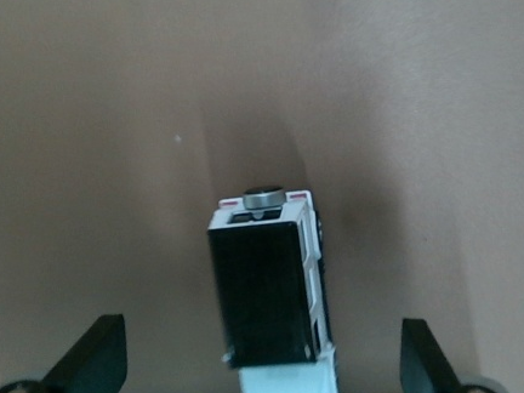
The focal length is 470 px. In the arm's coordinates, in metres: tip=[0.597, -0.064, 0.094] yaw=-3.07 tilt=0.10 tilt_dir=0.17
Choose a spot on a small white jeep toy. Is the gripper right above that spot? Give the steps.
Small white jeep toy: pixel (268, 314)
Going straight down, the gripper lands at: (283, 283)
Offset right in the image: about -0.006 m
Offset up in the image: about -0.015 m
Image right, in the arm's axes = (cos(yaw), sin(yaw)) = (cos(-3.07), sin(-3.07)) = (-0.997, -0.072)
Image up, in the arm's axes = (-sin(yaw), cos(yaw)) = (0.072, -0.997)
Move = offset right * image right + offset up * image up = -0.006 * (-0.997, -0.072) + (-0.015) * (0.072, -0.997) = (0.005, 0.015) m
New position = tip + move = (0.597, -0.064) + (0.005, 0.015) = (0.602, -0.049) m
Length of the move = sqrt(0.005^2 + 0.015^2) = 0.016 m
Lined up (within 0.02 m)? 0.016 < 0.02, so yes
